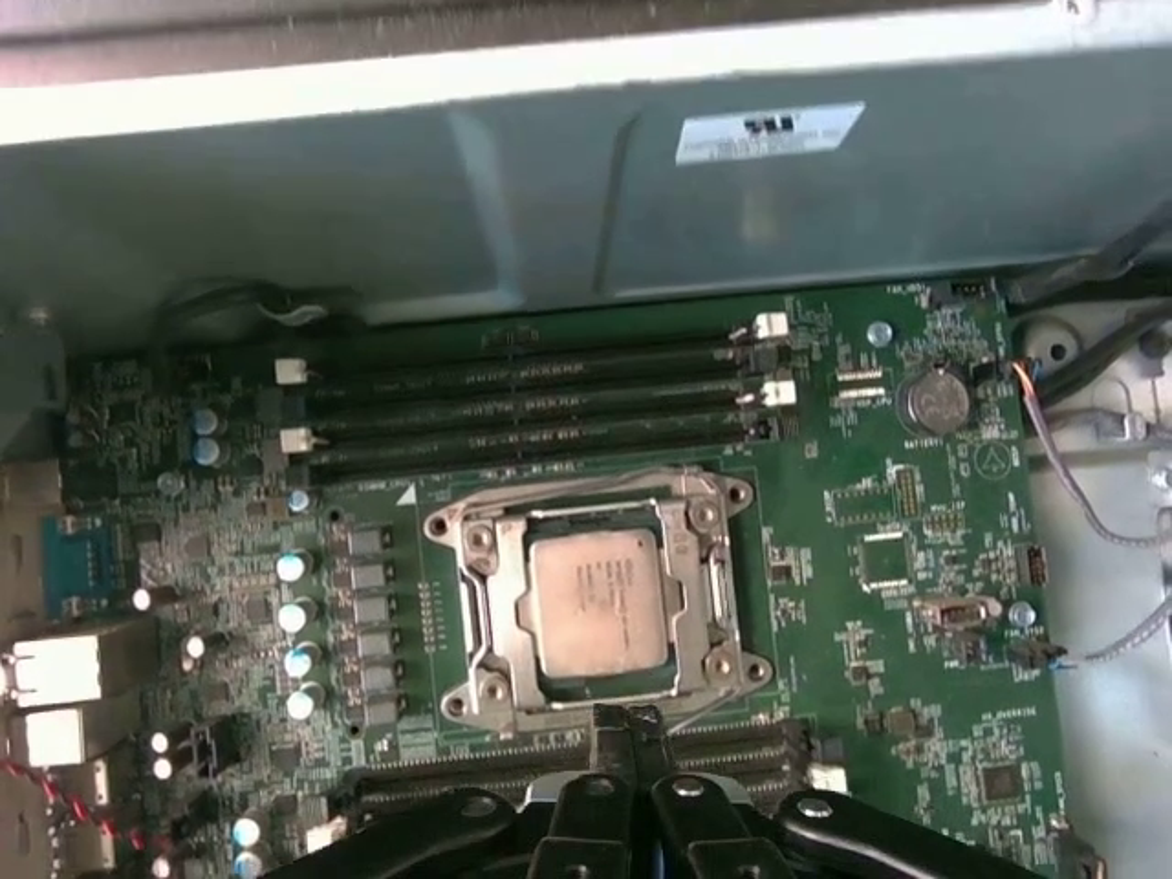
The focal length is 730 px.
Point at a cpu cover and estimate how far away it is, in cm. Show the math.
Pixel: (705, 616)
Opposite edges: (462, 619), (735, 591)
Size in the image = sqrt((735 - 462)^2 + (619 - 591)^2) = 274 px
Physical size: about 8.4 cm
Distance = focal length * physical size / size in the image = 730 * 8.4 / 274 = 22.4 cm
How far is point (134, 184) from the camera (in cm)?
12.3
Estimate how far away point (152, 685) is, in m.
0.221
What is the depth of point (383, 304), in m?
0.218
